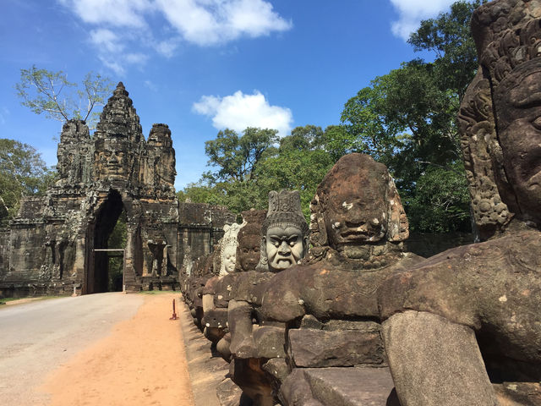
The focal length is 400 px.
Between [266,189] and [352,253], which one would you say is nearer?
[352,253]

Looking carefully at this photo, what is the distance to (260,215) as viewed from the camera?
5676mm

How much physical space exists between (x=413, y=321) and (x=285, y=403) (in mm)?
1284

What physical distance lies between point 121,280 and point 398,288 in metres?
37.9

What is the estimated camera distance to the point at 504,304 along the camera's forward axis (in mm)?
1473

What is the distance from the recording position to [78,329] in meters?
10.9

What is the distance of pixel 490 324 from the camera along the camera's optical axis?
58.6 inches

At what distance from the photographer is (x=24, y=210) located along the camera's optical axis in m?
27.2

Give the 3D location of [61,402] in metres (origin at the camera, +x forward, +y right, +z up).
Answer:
(5.27, -2.77, -2.64)

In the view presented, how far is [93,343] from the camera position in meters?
9.03

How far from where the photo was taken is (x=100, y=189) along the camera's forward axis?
25.5 metres

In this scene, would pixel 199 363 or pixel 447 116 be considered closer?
pixel 199 363

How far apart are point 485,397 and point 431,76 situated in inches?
624

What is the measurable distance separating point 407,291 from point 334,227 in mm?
1221

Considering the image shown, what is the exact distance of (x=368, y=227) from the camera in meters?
2.68

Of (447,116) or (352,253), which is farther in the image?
(447,116)

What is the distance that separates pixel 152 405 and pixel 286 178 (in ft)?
59.0

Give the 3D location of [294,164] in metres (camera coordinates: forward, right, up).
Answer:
(22.38, 1.36, 2.17)

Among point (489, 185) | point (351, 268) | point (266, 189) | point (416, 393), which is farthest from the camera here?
point (266, 189)

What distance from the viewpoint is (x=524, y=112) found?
5.38 ft

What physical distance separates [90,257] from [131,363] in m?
19.4

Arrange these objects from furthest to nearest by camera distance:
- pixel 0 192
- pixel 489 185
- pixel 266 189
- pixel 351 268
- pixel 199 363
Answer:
pixel 0 192 > pixel 266 189 > pixel 199 363 > pixel 351 268 > pixel 489 185

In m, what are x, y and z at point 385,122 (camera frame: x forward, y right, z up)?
(17.80, 5.17, 3.61)
